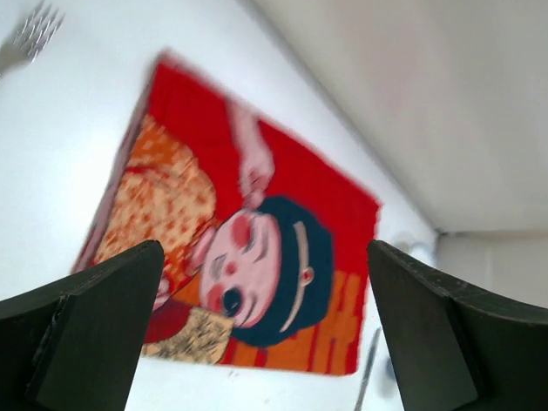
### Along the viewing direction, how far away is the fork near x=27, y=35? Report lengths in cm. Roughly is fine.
34 centimeters

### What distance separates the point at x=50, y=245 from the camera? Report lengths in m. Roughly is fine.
0.34 meters

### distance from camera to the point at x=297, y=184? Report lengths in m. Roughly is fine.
0.58 meters

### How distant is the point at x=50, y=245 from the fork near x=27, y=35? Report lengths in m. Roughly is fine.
0.21 meters

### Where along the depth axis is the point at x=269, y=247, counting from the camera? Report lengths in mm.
525 millimeters

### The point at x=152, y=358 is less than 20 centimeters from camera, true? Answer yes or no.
no

